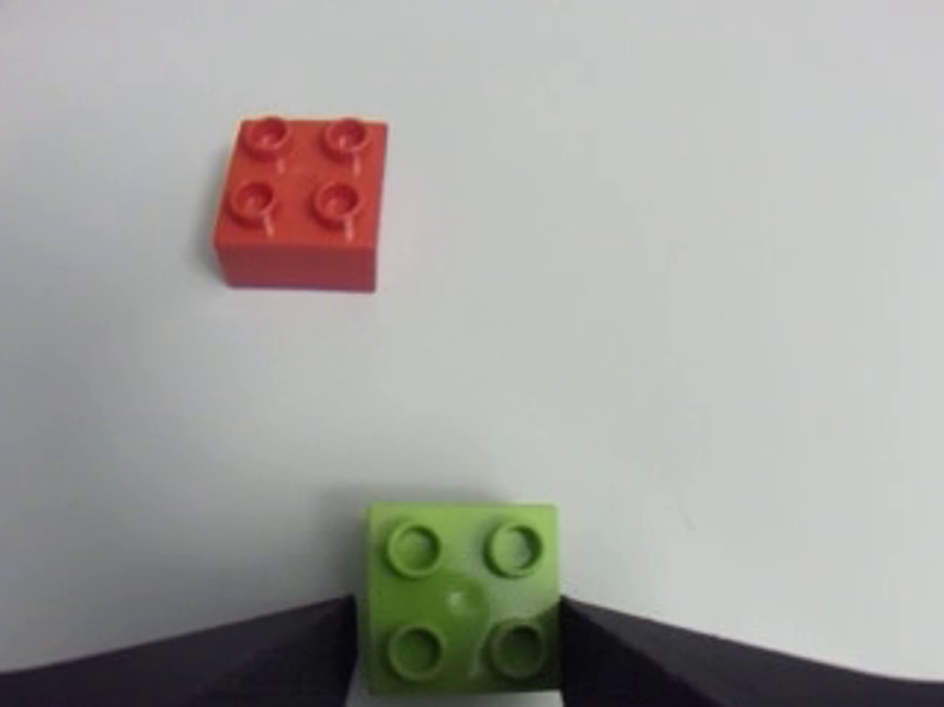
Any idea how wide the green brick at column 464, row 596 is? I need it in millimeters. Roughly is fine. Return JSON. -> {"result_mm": 30}
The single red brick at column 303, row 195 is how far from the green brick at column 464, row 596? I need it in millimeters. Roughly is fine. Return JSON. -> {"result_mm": 78}
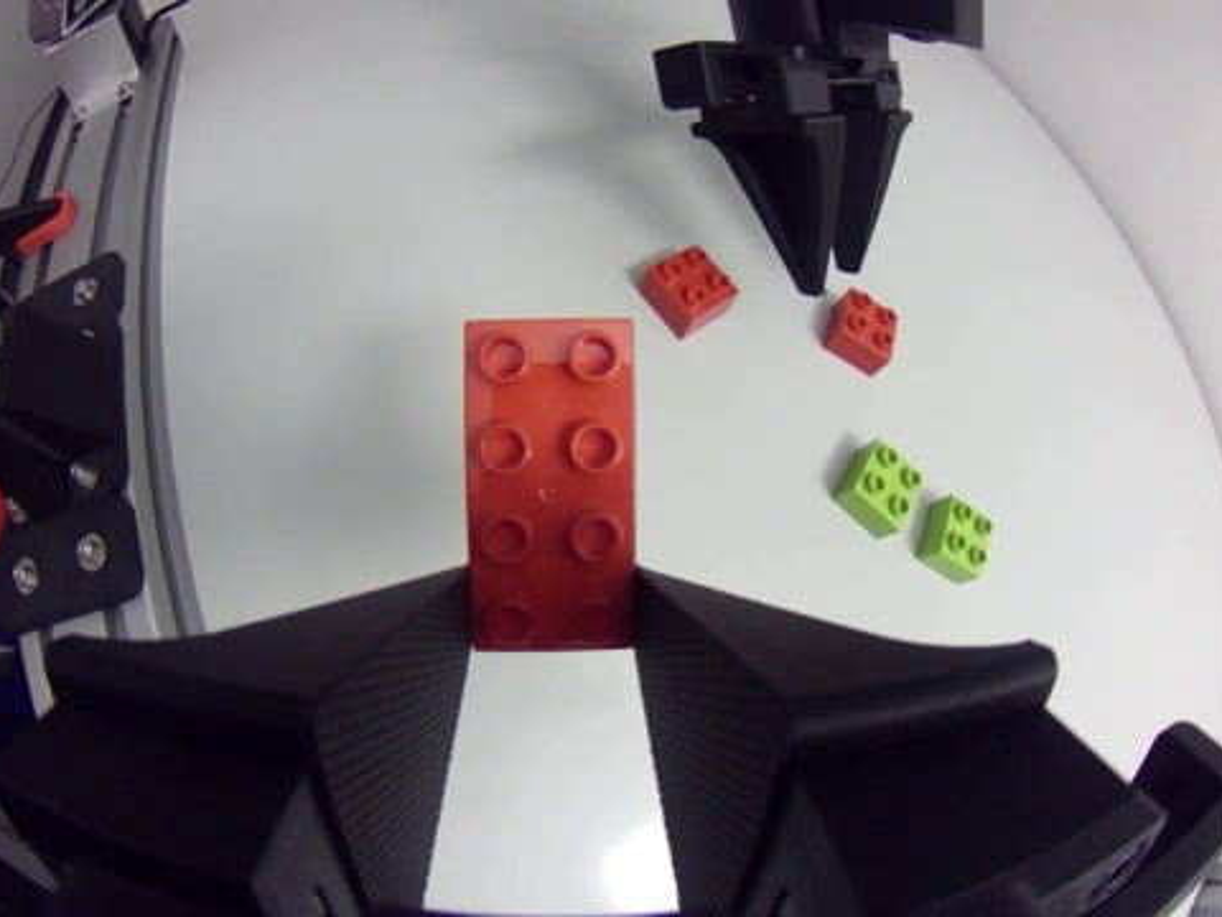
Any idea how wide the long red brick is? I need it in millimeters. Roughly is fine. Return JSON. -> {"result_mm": 32}
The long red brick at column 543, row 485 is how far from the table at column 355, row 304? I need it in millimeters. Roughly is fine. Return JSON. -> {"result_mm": 180}
